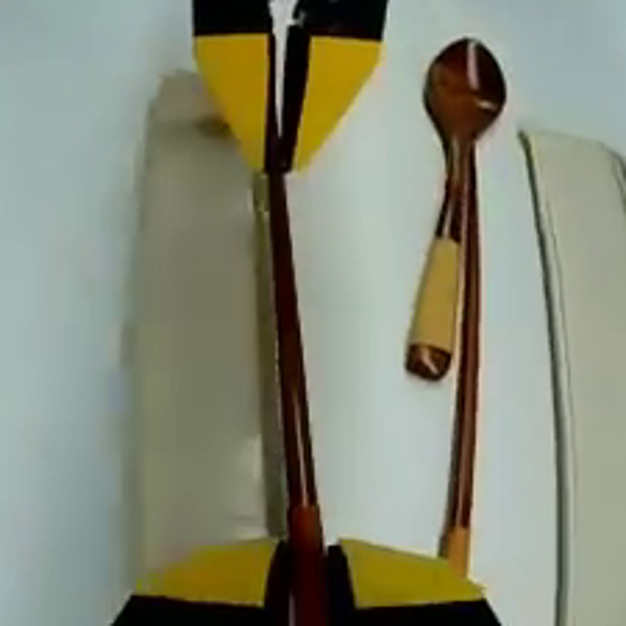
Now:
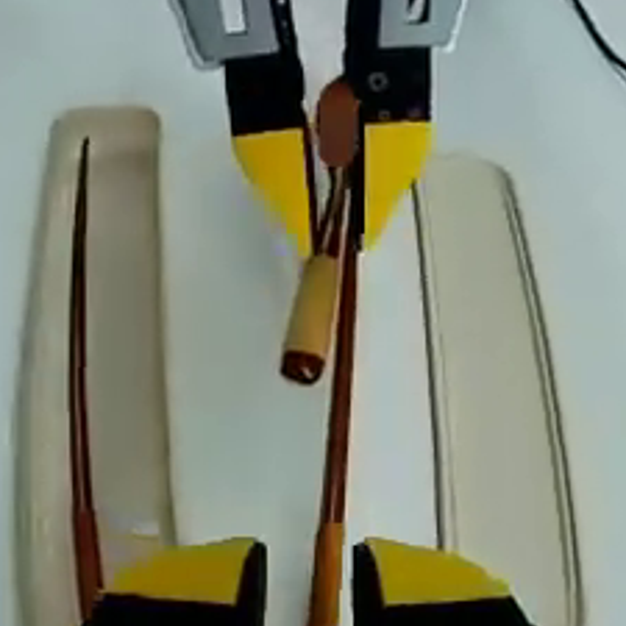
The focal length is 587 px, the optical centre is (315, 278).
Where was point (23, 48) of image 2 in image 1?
[103, 6]
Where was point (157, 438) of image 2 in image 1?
[269, 438]
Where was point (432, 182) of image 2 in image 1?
[547, 161]
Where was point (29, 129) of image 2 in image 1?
[114, 92]
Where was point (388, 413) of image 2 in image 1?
[511, 412]
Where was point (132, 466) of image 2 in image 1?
[242, 469]
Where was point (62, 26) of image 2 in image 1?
out of view
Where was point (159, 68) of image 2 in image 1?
hidden
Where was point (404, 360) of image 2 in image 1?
[527, 355]
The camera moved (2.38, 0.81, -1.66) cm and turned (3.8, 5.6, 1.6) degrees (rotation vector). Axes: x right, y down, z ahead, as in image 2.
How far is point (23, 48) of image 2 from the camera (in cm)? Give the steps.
Match in image 1: (103, 6)
Lens distortion: too large to triangulate
Depth ≈ 30.1 cm
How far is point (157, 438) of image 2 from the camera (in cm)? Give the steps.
Match in image 1: (269, 438)
Lens distortion: too large to triangulate
Depth ≈ 18.8 cm
